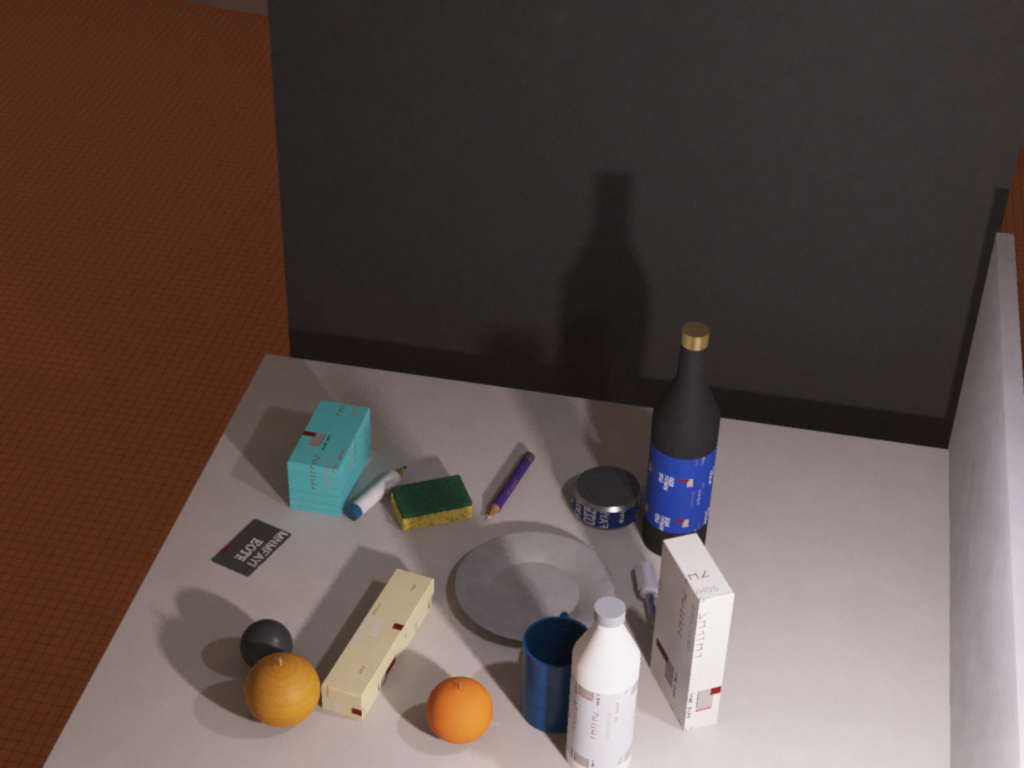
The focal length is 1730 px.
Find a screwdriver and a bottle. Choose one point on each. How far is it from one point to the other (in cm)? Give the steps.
Screwdriver: at (647, 587), depth ≈ 195.7 cm
Bottle: at (682, 448), depth ≈ 192.9 cm
Offset in the image plane ≈ 16.2 cm
Depth offset = 195.7 − 192.9 = 2.8 cm
Total distance = √(offset in the image plane² + depth offset²) = √(16.2² + 2.8²) = 16.4 cm
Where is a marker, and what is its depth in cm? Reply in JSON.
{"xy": [374, 494], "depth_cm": 208.2}
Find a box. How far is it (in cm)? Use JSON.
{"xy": [691, 631], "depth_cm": 174.0}
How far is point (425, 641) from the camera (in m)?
1.911
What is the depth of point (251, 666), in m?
1.847
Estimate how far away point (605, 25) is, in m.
2.096
